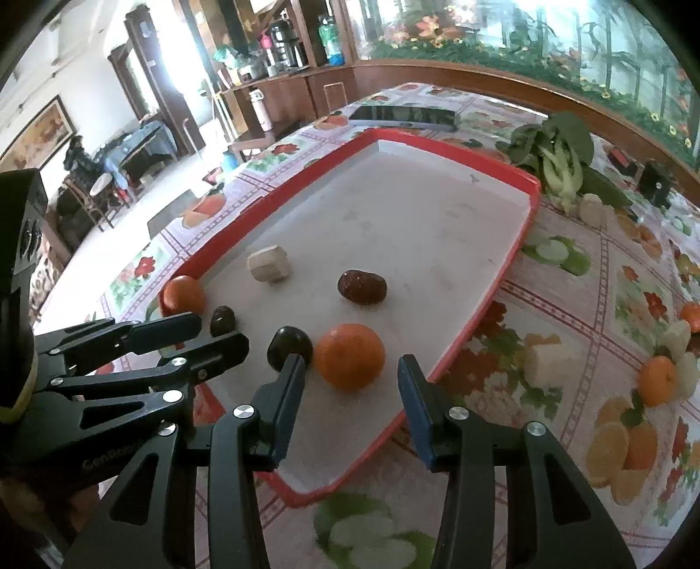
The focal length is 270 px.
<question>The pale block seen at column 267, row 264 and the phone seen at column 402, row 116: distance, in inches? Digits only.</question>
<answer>12.6</answer>
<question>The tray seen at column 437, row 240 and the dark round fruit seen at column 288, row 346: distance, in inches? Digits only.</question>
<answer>5.3</answer>
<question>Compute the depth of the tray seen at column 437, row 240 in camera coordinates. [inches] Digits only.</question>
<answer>7.8</answer>
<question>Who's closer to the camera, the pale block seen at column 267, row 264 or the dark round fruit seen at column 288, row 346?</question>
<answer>dark round fruit</answer>
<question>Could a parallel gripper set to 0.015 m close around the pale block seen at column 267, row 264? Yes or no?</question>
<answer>no</answer>
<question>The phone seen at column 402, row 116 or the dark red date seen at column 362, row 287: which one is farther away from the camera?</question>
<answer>phone</answer>
